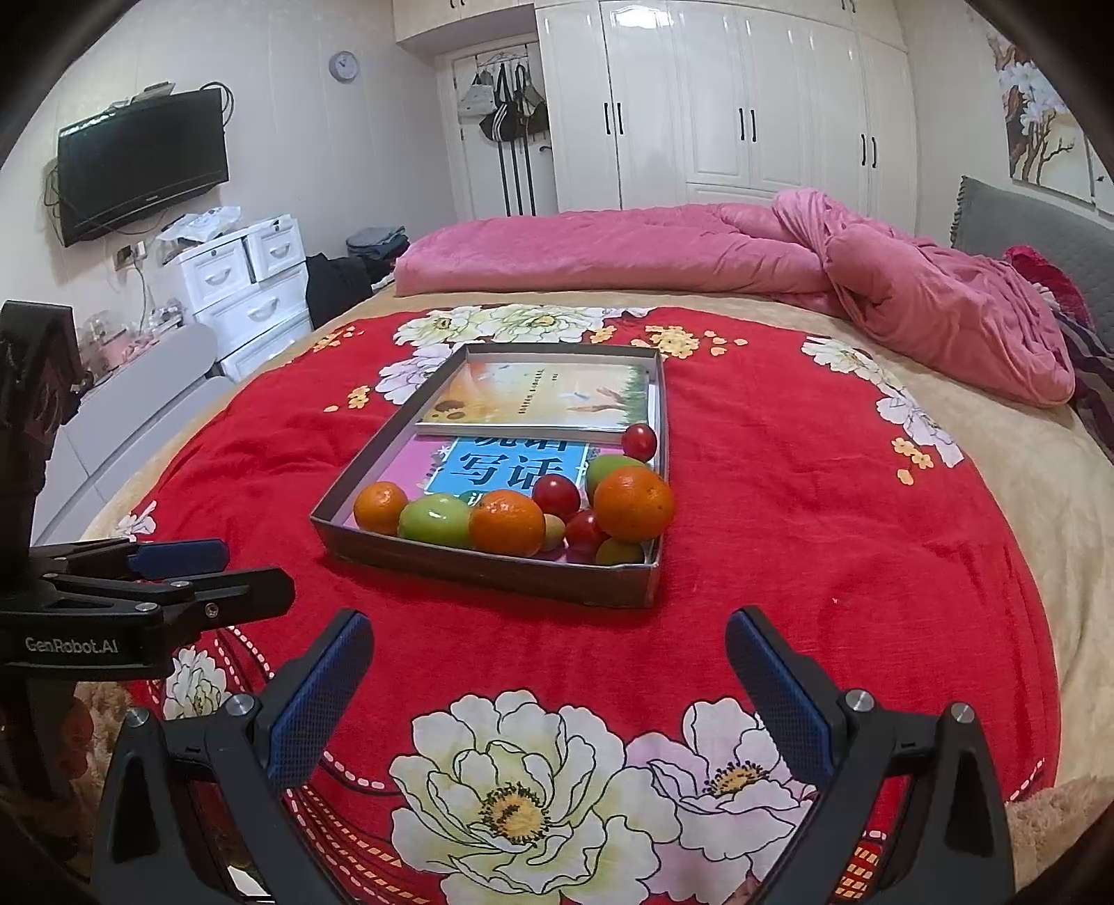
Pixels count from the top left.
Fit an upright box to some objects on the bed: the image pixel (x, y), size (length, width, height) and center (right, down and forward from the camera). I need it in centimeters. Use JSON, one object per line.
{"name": "gray shallow box", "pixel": [630, 586], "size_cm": [22.9, 22.1, 3.1], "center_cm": [-4.3, 0.4, 31.4]}

